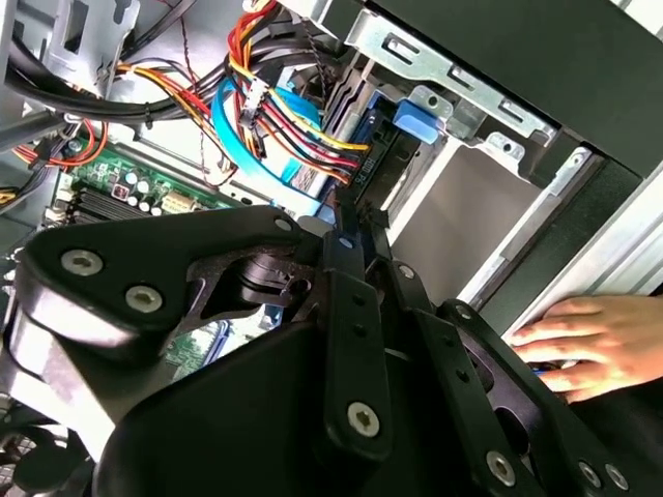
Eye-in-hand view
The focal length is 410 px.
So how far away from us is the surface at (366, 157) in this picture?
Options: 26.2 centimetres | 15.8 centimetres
15.8 centimetres

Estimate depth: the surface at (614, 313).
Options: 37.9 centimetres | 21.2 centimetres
37.9 centimetres

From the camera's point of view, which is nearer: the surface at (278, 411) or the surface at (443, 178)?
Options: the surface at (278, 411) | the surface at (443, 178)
the surface at (278, 411)

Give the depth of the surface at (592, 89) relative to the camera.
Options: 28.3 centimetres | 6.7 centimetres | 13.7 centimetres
13.7 centimetres

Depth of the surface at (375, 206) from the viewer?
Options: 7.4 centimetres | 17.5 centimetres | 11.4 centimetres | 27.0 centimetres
17.5 centimetres

